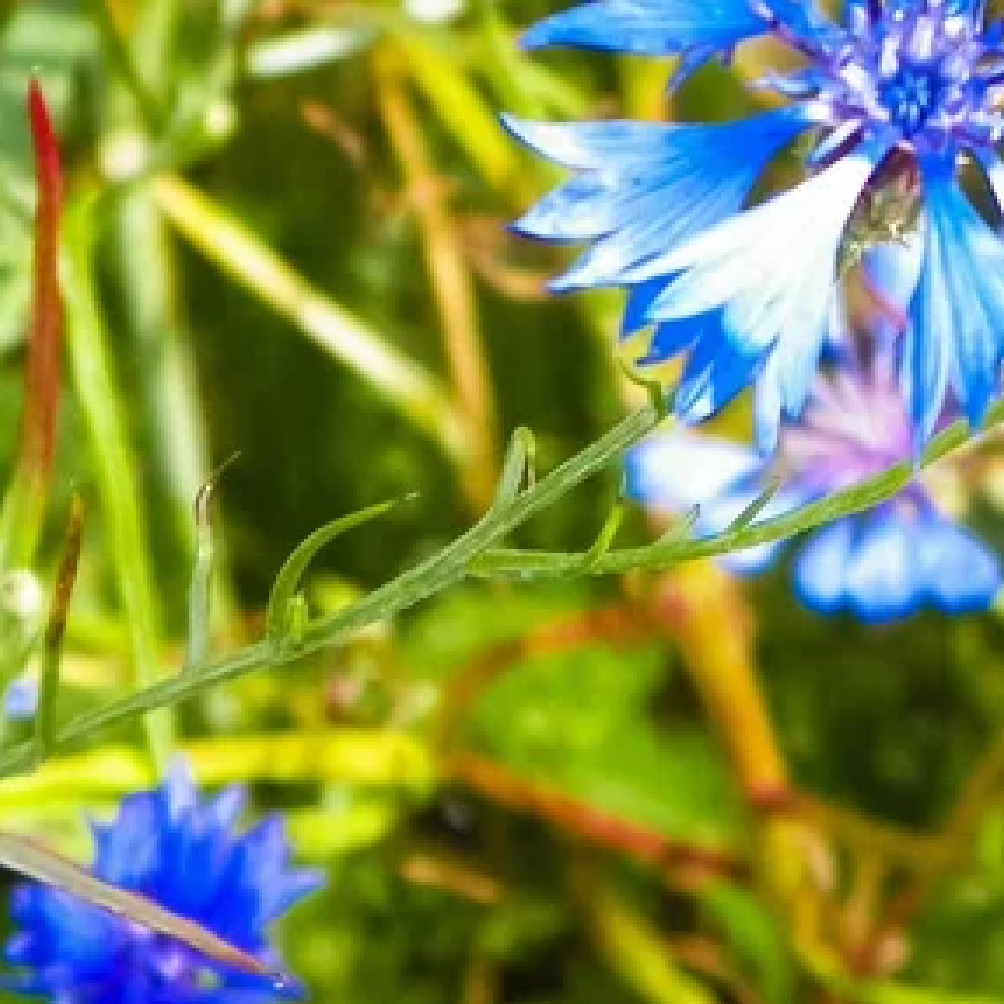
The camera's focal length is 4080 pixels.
Check: the point at (400,281) nearer than 22cm to camera? (Y/N)
=> N
Can you see whether the blue flower at bottom @ (816,470) or the blue cornflower @ (900,99) is farther from the camera?
=> It would be the blue flower at bottom.
Using depth, how far is the blue flower at bottom @ (816,470) from the green leaf @ (75,883)?
=> That's roughly 10.7cm.
Camera distance of the green leaf @ (75,883)?
=> It's 25.5cm away.
i need the depth for the point at (383,694)
=> Its depth is about 36.6cm.
